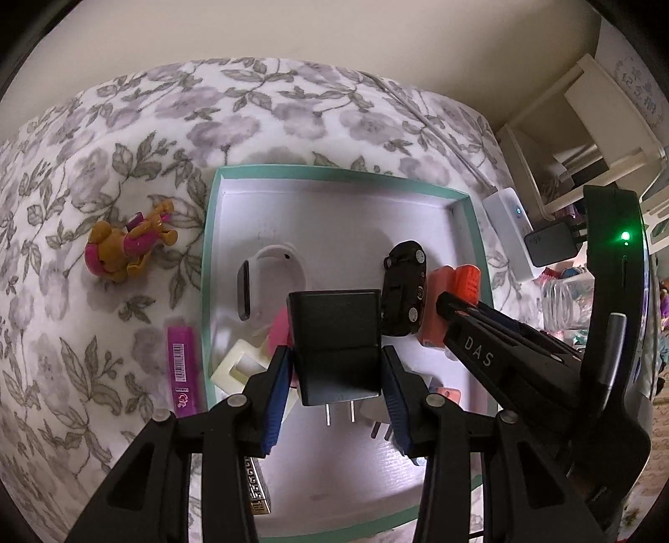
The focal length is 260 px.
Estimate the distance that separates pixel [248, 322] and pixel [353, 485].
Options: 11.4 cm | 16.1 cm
16.1 cm
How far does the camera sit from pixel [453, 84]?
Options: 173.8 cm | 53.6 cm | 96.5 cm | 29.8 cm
29.8 cm
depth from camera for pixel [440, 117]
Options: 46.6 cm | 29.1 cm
29.1 cm
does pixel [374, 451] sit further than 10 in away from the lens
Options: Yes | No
No
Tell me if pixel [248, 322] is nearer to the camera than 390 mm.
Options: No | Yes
Yes
